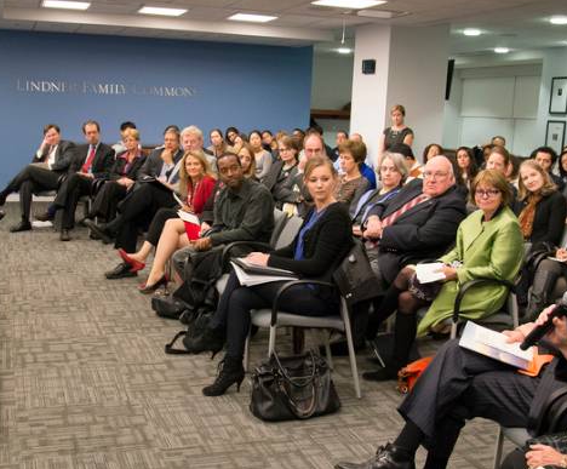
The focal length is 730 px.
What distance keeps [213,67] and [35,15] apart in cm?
411

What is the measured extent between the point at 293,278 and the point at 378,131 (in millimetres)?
7946

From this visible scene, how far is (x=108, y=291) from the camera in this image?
605 cm

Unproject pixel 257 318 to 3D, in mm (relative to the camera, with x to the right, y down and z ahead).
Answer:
(-139, 445, 3867)

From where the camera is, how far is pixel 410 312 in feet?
13.8

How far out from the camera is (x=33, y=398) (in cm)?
372

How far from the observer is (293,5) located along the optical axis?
9596 mm

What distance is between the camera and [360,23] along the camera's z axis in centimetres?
1144

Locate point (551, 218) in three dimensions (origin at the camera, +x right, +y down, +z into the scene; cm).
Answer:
(192, -11, 544)

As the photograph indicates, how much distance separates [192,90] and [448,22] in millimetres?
5168

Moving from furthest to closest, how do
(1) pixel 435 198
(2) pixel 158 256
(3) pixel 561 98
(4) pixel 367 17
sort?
(3) pixel 561 98
(4) pixel 367 17
(2) pixel 158 256
(1) pixel 435 198

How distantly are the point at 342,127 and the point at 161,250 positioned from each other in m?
13.9

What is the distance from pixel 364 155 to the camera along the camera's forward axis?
21.1ft

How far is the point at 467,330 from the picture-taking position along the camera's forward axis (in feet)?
9.26

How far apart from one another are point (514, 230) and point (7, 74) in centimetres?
1090

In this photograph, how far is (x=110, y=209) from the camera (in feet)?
28.1

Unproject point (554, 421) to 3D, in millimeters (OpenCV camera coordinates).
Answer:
(856, 594, 2358)

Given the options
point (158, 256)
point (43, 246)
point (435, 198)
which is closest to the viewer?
point (435, 198)

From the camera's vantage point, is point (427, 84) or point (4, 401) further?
point (427, 84)

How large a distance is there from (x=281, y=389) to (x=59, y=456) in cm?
112

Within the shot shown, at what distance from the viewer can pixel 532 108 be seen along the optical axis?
681 inches

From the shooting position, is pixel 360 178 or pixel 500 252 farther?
pixel 360 178

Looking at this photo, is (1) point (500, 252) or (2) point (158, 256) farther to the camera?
(2) point (158, 256)
